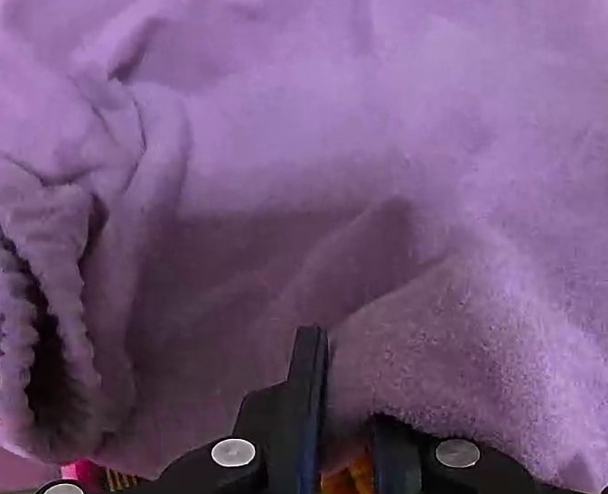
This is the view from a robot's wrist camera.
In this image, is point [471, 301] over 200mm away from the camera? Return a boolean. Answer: False
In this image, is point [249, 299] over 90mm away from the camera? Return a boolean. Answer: True
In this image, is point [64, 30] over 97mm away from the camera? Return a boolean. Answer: True
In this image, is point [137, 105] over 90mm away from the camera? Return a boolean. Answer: True
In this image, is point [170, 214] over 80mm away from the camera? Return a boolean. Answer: True
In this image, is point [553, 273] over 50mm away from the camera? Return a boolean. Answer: True
